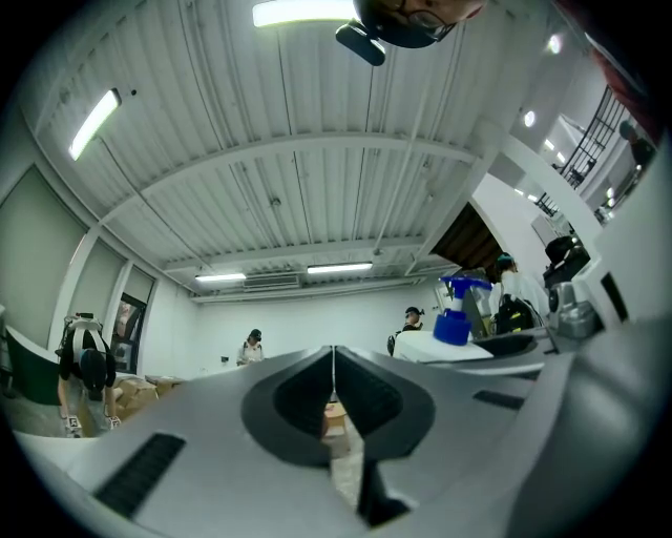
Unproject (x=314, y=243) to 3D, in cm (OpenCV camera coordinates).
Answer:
(-36.9, -42.0, 265.0)

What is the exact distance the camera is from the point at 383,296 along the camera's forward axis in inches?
153.96

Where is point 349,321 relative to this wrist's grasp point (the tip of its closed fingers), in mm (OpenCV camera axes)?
(298, 1203, 3495)

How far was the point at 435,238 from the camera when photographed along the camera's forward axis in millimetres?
2486

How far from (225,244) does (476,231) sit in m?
4.456

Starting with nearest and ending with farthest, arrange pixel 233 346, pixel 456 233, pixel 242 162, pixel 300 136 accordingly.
pixel 300 136 → pixel 242 162 → pixel 456 233 → pixel 233 346

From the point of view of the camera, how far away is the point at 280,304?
3.772 meters

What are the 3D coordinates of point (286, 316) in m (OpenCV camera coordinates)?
(-1.206, 1.183, 3.621)

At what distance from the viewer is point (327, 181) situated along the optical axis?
1717 mm

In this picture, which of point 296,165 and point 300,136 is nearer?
point 300,136

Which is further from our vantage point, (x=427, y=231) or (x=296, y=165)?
(x=427, y=231)

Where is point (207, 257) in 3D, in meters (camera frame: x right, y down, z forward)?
(-2.430, -0.187, 2.497)

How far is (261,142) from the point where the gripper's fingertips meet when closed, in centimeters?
171.8

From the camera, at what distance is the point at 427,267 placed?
353.5 cm

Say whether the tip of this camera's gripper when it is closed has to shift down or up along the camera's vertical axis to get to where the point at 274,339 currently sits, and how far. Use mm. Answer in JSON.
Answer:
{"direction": "down", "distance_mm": 1620}

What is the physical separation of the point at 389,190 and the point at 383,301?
2740mm

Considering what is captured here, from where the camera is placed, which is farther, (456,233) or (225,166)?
(456,233)

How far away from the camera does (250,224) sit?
2.088 m

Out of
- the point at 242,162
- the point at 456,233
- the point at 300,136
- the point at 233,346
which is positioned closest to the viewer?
the point at 300,136

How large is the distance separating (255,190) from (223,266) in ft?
6.235

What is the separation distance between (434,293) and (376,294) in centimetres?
170.0

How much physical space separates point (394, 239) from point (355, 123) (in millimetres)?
1955

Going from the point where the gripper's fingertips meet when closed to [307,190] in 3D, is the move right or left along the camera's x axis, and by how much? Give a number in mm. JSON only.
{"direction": "left", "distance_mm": 361}

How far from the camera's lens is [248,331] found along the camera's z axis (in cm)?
339.1

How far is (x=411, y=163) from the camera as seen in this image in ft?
5.091

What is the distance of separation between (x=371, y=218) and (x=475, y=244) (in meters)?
2.165

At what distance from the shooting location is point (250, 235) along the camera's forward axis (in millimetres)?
2296
